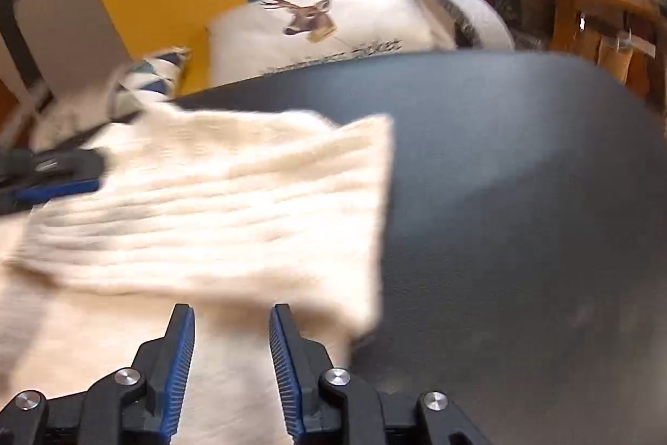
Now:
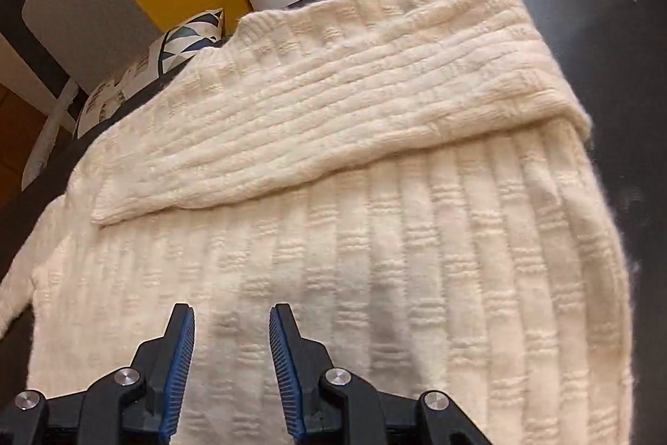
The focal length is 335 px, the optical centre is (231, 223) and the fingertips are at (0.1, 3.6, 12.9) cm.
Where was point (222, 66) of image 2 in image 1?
[116, 151]
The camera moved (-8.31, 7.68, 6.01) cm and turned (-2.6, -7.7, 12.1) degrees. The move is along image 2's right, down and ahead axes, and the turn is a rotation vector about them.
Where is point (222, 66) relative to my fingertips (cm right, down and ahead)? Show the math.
Same point in image 1: (116, 151)
Lens distortion: too large to triangulate
Estimated depth ≈ 28.8 cm
Right of the camera ≈ -0.8 cm
Down from the camera ≈ -14.6 cm
From the fingertips = (right, down, depth) − fingertips = (-0.8, -14.6, 28.8) − (0.1, 3.6, 12.9) = (-0.9, -18.2, 15.9) cm
Would the fingertips close on that exact spot? no
